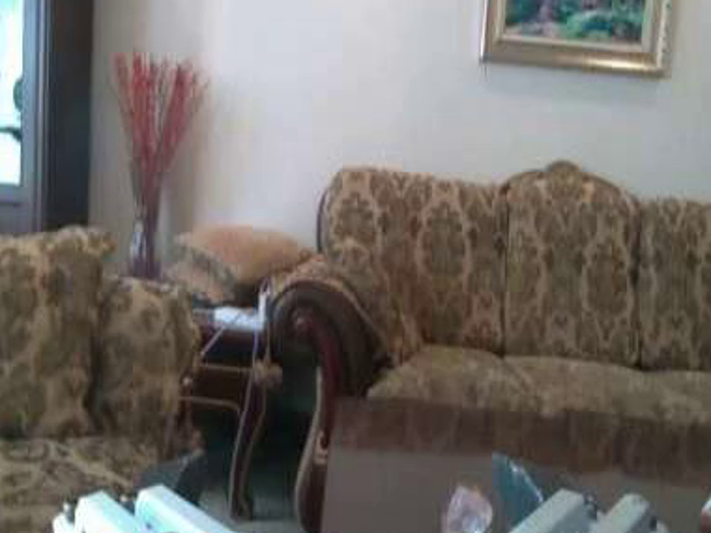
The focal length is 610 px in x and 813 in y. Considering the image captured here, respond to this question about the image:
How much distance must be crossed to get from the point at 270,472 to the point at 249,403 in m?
0.272

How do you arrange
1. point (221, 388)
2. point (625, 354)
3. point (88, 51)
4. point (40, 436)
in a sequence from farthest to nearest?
point (88, 51)
point (625, 354)
point (221, 388)
point (40, 436)

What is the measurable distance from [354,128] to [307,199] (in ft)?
1.081

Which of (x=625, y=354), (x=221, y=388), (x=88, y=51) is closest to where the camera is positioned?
(x=221, y=388)

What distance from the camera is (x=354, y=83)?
282.4 cm

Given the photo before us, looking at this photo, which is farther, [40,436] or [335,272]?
[335,272]

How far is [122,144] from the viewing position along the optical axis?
284.3 cm

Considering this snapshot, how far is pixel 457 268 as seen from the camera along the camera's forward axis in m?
2.527

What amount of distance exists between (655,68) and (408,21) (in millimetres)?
1113

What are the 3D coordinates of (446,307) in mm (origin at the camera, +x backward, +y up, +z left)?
(-2505, -122, -365)

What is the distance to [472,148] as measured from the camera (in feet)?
9.309

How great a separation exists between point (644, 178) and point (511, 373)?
44.55 inches

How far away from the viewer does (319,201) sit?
112.22 inches

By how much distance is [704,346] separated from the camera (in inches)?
97.54

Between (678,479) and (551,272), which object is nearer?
(678,479)

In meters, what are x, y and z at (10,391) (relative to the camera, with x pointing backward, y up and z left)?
(-1.241, -0.198, 0.731)

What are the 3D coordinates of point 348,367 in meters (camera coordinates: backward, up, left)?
(-1.971, -0.242, 0.024)

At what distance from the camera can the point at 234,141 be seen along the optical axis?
9.331ft

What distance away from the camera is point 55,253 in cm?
137.2

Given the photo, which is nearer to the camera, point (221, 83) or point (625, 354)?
point (625, 354)

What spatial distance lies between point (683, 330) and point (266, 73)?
6.418ft

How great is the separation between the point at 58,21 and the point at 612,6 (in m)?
2.424

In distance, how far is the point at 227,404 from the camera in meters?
2.040
